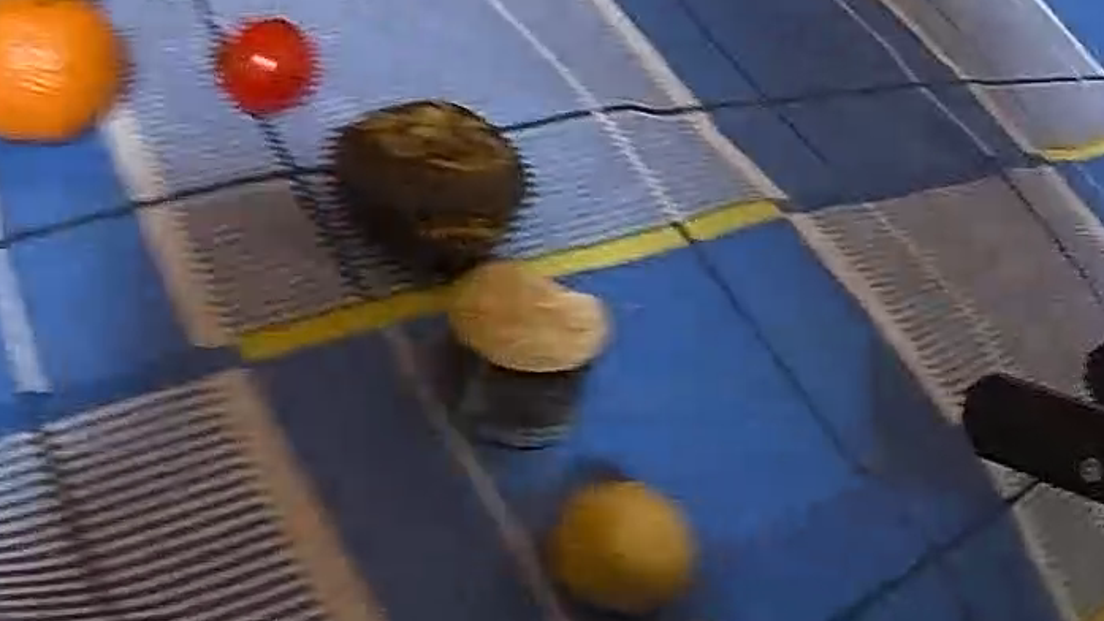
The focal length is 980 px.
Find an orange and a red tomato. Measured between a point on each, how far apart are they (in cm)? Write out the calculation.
Orange: pixel (38, 60), depth ≈ 20.0 cm
Red tomato: pixel (268, 60), depth ≈ 23.2 cm
Gap in the image plane ≈ 4.9 cm
Depth gap = 23.2 - 20.0 = 3.2 cm
Total distance = √(gap in the image plane² + depth gap²) = √(4.9² + 3.2²) = 5.9 cm
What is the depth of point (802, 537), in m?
0.21
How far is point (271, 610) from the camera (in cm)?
17.1
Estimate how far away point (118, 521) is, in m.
0.17
